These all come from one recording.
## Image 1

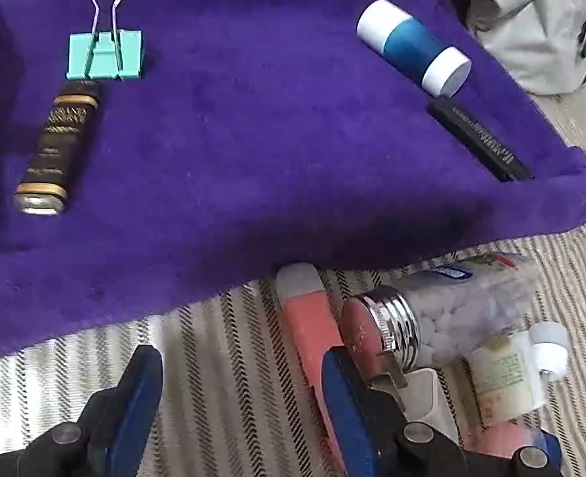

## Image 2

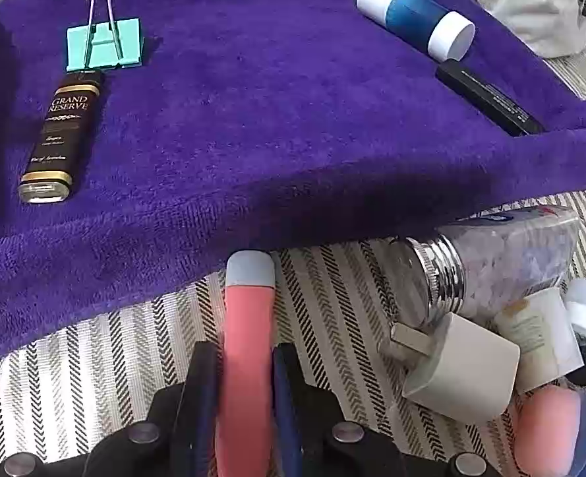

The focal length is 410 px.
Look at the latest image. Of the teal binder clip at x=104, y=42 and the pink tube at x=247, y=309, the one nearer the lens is the pink tube.
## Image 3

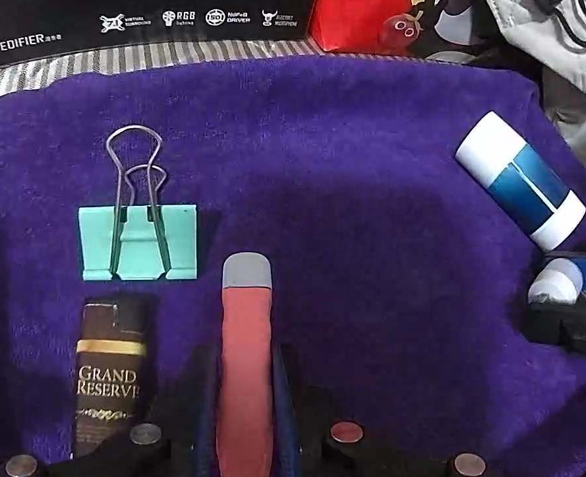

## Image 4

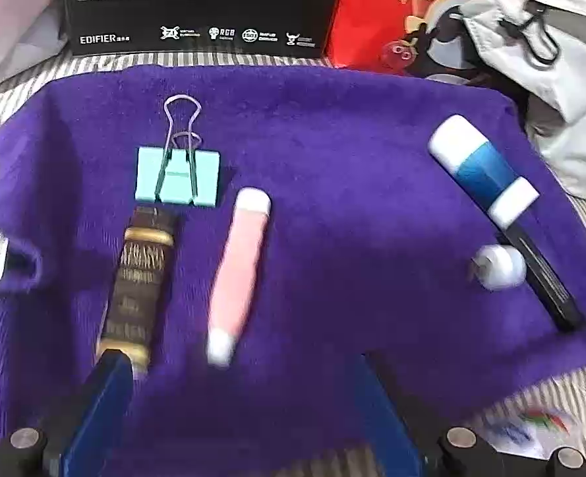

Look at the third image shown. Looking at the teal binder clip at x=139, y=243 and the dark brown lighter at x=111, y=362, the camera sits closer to the dark brown lighter.
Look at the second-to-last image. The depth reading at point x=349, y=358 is 5.6 in.
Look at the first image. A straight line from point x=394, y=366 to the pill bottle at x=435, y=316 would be 0.9 in long.
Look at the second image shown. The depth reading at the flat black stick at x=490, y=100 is 8.1 in.
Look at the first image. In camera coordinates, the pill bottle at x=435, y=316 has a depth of 5.2 in.
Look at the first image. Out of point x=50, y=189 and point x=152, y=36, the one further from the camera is point x=152, y=36.
